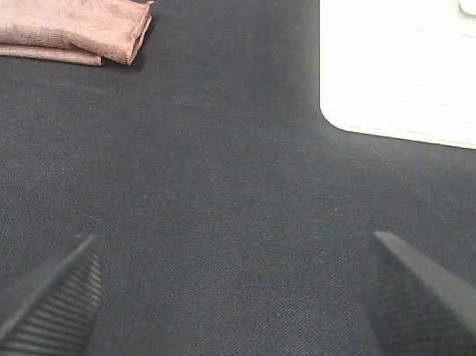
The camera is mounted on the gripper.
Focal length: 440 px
**Question:** I need to point straight at the white container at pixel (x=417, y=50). How much left/right, how much up/down (cm)?
**Answer:** right by 14.6 centimetres, up by 2.2 centimetres

**Question:** I need to point straight at the towel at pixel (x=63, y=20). How much left/right, how much up/down (cm)?
**Answer:** left by 15.6 centimetres, up by 3.6 centimetres

**Question:** How far does the arm still need to advance before the fingertips are even with the towel (cm)?
**Answer:** 35.3 centimetres

**Question:** Along the gripper's forward direction, how far do the fingertips have left to the white container (cm)?
**Answer:** 24.1 centimetres

